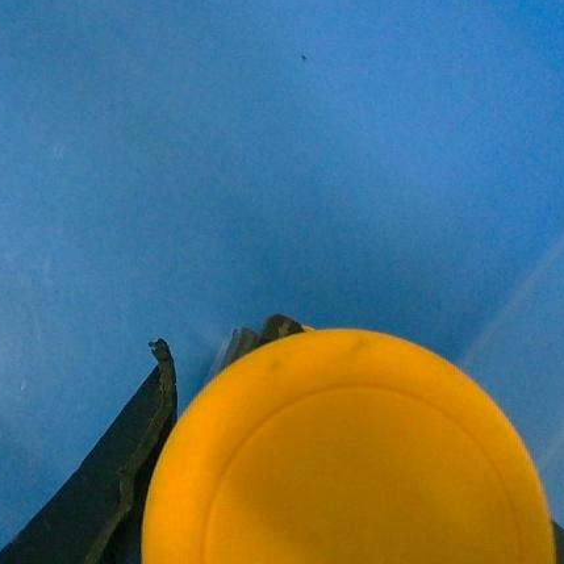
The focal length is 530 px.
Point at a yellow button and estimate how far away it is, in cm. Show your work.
Location: (343, 446)
Opposite edges: (166, 446), (523, 446)
Apparent size = 523 - 166 = 357 px
Physical size ≈ 4.2 cm
Distance from the camera = focal length * physical size / apparent size = 530 * 4.2 / 357 = 6.2 cm
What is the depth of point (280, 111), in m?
0.128
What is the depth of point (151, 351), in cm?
11.2
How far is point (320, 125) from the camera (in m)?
0.129
